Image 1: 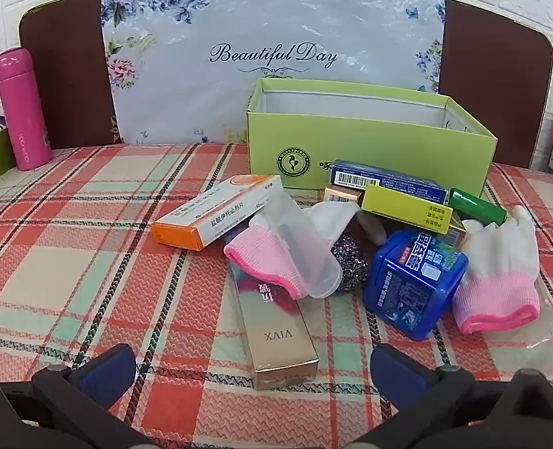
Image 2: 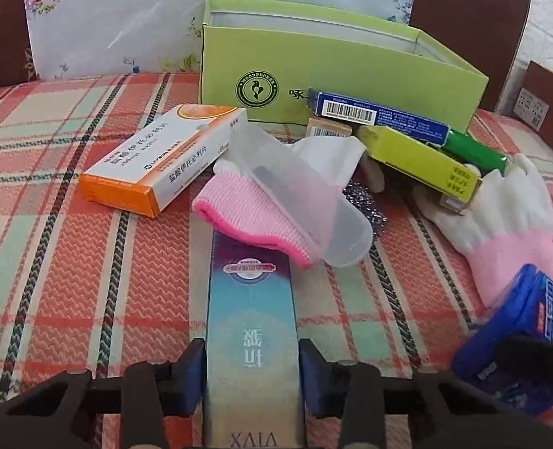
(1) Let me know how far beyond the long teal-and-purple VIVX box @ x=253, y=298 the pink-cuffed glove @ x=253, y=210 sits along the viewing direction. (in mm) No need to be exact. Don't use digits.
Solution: Forty millimetres.
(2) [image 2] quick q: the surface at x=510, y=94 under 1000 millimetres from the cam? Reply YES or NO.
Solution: YES.
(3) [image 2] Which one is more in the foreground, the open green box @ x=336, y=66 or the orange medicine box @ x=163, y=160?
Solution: The orange medicine box.
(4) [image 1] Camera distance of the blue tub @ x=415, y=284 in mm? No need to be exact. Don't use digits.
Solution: Two hundred twenty-one millimetres.
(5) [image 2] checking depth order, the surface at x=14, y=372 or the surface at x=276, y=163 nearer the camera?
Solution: The surface at x=14, y=372.
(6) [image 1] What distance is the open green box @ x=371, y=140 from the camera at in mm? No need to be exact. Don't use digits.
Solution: Three hundred sixty-four millimetres.
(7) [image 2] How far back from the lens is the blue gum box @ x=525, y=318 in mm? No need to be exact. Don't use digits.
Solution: One hundred thirty-three millimetres.
